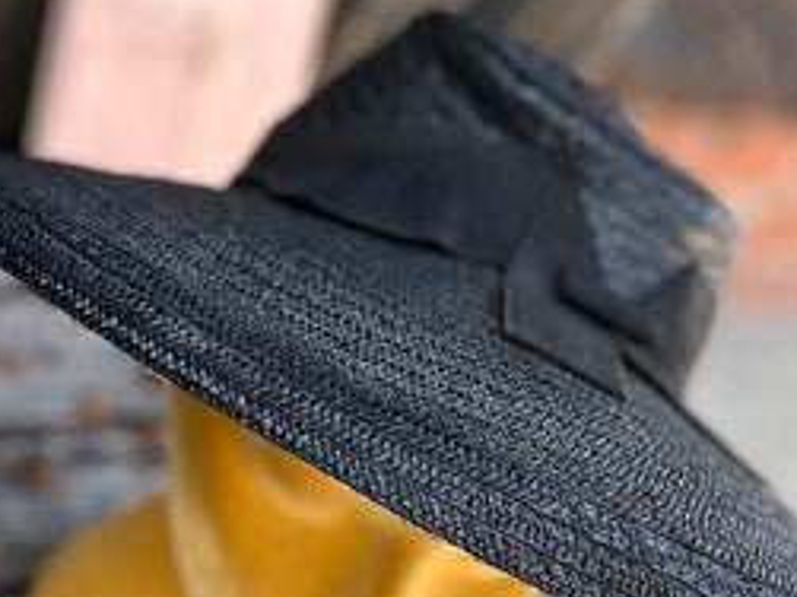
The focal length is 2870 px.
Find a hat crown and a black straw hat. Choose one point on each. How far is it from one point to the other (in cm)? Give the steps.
Hat crown: at (515, 192), depth: about 107.5 cm
Black straw hat: at (481, 357), depth: about 98.7 cm
Offset across the image: about 6.8 cm
Depth offset = 107.5 - 98.7 = 8.8 cm
Distance = sqrt(offset across the image^2 + depth offset^2) = sqrt(6.8^2 + 8.8^2) = 11.1 cm
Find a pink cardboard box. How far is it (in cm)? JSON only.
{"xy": [176, 46], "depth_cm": 156.0}
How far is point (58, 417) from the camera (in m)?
1.46
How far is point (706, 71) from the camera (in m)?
2.14
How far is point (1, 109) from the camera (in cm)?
160.8
